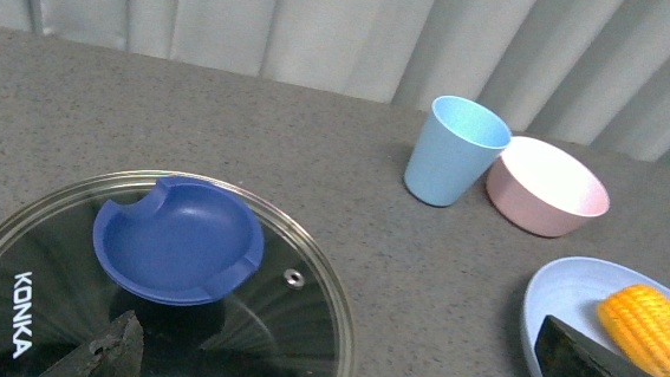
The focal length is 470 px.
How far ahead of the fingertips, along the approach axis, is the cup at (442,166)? Estimated 32.0 centimeters.
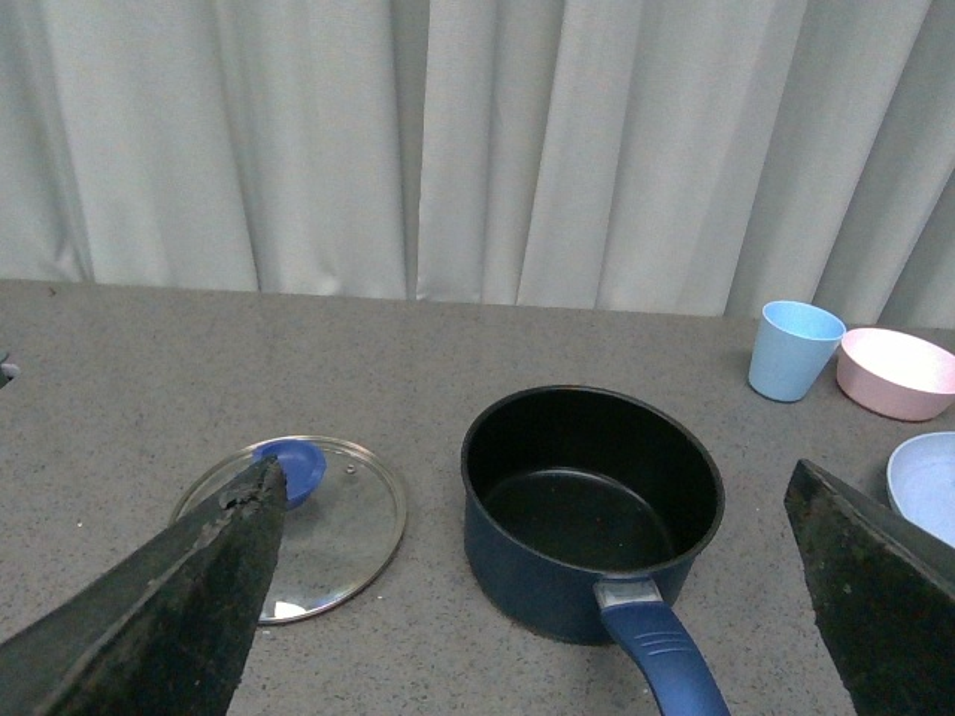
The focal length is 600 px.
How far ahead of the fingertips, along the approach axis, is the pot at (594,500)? Estimated 27.1 centimeters.
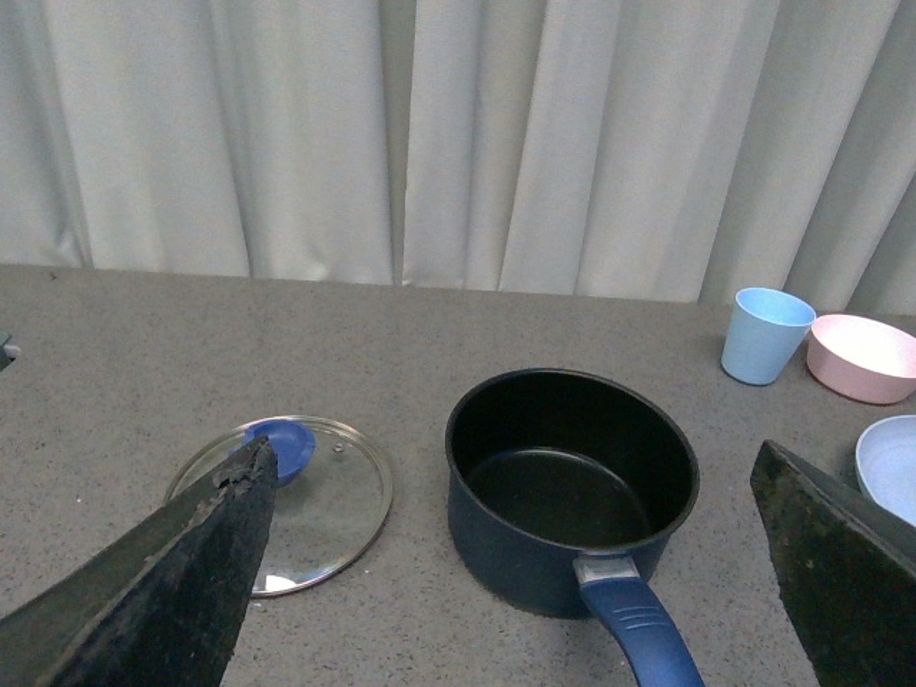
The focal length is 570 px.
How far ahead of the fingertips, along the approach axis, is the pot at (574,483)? Estimated 26.6 centimeters.
